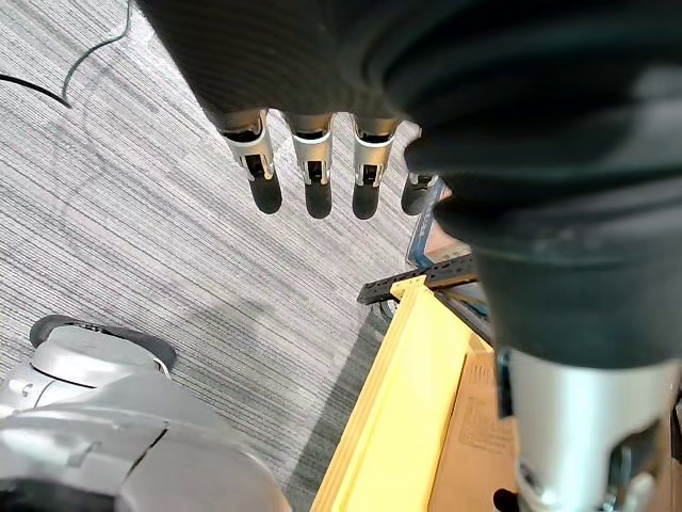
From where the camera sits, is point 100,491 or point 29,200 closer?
point 100,491

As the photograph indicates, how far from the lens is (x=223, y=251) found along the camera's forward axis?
61.5 centimetres

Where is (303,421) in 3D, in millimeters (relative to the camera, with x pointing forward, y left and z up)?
(639, 93, -306)

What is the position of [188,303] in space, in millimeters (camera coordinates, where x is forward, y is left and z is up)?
(572, 287, -65)

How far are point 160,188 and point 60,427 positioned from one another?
1.767 ft

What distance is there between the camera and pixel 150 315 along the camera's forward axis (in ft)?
1.782

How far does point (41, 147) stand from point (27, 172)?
44mm

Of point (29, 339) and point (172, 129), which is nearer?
point (29, 339)

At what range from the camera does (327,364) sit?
68.6 cm

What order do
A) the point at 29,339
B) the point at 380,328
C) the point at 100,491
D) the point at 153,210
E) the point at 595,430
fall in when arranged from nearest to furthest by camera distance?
the point at 595,430
the point at 100,491
the point at 29,339
the point at 153,210
the point at 380,328

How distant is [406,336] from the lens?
1.788ft

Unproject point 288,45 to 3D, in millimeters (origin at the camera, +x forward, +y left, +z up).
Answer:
(63, 12, 44)

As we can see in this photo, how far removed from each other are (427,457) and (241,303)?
0.416 metres

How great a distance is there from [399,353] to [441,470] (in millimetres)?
186

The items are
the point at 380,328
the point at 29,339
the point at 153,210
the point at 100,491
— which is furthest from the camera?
the point at 380,328

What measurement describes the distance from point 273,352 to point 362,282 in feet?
0.856

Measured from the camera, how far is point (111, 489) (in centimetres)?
10.6

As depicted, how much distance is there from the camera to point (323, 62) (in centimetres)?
6.7

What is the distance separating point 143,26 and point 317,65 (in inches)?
30.69

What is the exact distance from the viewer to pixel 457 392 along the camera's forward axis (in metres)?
0.570

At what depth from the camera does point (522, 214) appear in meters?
0.047

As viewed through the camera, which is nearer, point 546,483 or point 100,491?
point 546,483

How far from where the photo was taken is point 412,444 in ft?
1.648
